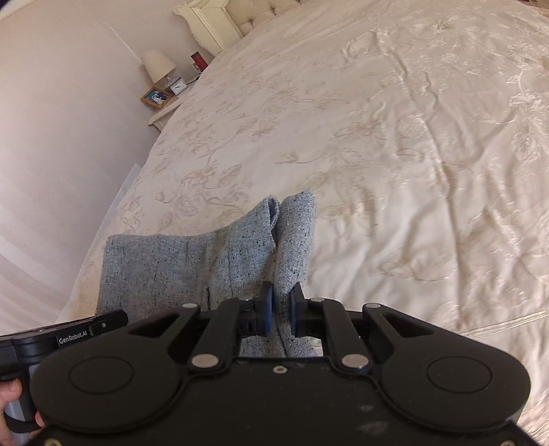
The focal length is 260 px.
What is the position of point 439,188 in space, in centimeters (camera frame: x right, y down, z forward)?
(19.5, -4.8, 27.0)

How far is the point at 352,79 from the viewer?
0.494 m

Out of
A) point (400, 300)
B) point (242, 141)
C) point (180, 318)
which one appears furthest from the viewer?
point (242, 141)

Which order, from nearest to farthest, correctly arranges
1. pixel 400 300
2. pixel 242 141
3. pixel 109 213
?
pixel 400 300
pixel 242 141
pixel 109 213

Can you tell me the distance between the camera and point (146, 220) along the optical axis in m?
0.557

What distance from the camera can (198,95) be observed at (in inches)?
39.27

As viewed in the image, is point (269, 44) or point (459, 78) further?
point (269, 44)

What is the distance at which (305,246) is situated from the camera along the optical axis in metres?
0.145

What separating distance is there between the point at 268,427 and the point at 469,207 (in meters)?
0.306

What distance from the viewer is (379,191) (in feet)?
1.012

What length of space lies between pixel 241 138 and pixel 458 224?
474 millimetres

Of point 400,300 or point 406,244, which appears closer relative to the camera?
point 400,300

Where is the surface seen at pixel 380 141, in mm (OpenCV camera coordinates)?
(149, -132, 353)

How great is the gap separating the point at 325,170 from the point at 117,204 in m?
1.455

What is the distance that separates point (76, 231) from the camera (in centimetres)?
108.6

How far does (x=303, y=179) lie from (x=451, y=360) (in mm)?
351

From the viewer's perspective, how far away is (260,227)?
154 mm

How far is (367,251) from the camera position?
275mm

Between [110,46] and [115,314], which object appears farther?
[110,46]

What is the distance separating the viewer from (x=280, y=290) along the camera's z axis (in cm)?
13.1

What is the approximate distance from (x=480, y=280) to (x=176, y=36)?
6.666 ft

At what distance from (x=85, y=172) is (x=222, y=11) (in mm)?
1317

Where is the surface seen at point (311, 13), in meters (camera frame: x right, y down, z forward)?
(0.146, -1.068, 0.936)
